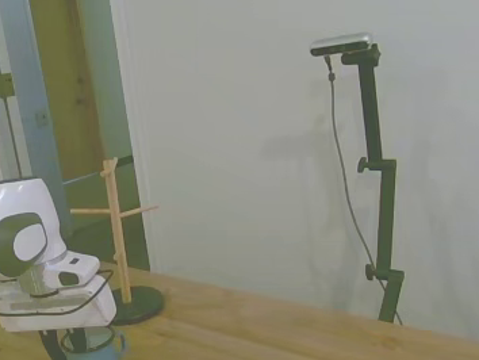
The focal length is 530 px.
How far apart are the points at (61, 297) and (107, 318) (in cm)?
8.2
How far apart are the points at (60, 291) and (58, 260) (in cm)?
4.9
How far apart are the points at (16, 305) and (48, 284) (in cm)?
9.6
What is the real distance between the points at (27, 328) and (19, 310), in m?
0.033
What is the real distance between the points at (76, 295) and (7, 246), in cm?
16.5
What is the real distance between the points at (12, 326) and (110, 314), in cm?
17.6
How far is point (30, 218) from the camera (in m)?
0.757
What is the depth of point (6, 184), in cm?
78.3
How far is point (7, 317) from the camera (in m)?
0.880
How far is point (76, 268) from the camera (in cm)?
81.9
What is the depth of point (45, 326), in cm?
86.7
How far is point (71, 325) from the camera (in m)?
0.854
